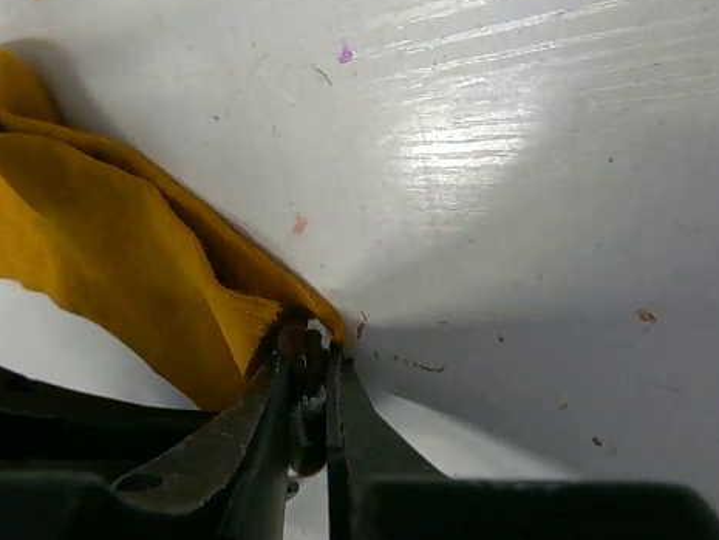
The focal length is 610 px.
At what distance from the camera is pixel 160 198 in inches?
6.19

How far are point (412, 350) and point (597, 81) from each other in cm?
6.9

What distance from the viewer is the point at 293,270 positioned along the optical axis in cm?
14.7

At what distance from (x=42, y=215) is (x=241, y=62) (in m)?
0.095

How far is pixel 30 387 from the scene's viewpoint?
0.173m

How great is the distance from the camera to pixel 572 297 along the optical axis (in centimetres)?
10.6

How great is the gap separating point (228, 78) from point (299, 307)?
2.15 inches

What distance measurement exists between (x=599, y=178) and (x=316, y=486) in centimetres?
6.1

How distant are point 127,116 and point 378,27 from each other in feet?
0.270

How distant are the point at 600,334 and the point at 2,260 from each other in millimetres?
216

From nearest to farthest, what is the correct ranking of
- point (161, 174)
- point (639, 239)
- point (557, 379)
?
point (639, 239), point (557, 379), point (161, 174)

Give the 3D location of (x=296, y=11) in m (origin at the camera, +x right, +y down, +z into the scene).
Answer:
(-0.011, -0.046, 0.110)

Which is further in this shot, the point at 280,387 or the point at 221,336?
the point at 221,336

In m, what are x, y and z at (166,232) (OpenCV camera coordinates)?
(-0.052, -0.010, 0.162)

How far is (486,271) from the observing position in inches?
4.47

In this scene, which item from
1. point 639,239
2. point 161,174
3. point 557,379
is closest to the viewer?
point 639,239

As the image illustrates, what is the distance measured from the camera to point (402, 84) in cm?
10.4

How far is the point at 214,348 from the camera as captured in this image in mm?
178

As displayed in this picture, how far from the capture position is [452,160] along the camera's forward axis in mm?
106

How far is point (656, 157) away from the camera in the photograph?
8.7 centimetres

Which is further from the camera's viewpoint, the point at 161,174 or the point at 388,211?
the point at 161,174

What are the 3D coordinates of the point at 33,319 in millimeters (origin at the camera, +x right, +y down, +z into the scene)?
(-158, 24, 286)

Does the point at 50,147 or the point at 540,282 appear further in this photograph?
the point at 50,147
